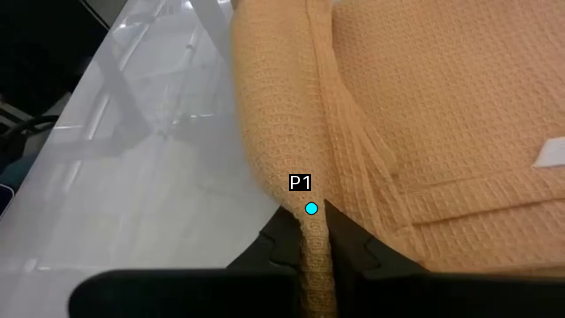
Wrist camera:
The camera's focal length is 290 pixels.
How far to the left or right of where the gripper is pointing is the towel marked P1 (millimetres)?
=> Left 2mm
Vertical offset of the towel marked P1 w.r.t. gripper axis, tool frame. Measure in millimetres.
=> Up 11mm
